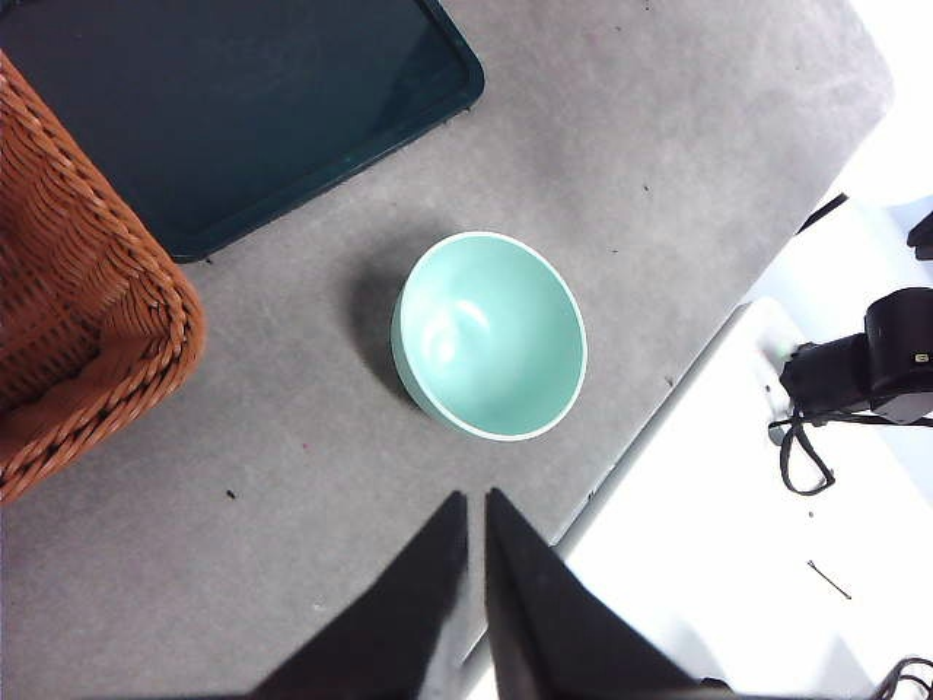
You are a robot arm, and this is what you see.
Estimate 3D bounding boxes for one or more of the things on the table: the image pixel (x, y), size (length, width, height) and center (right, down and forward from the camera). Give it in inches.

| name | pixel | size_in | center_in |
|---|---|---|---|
| mint green cup | [487, 337] | [4.9, 4.5, 1.9] | [0.3, -0.2, 15.6] |

